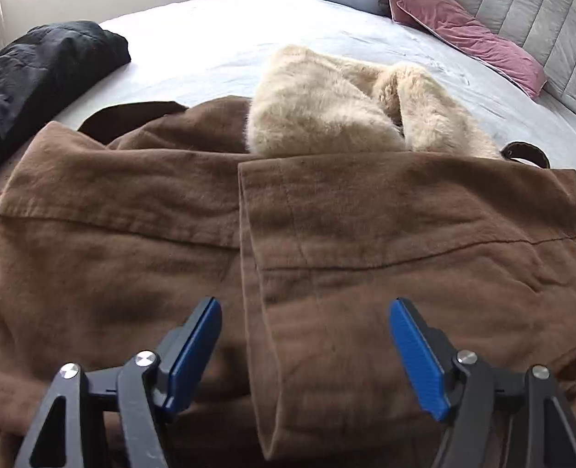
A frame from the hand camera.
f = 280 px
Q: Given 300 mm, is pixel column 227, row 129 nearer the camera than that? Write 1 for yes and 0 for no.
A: 1
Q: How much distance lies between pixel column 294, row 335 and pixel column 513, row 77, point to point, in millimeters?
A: 1118 mm
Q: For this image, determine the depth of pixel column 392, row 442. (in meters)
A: 0.088 m
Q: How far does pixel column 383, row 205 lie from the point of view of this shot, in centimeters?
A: 16.4 cm
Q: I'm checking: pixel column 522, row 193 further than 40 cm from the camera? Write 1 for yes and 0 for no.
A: 0
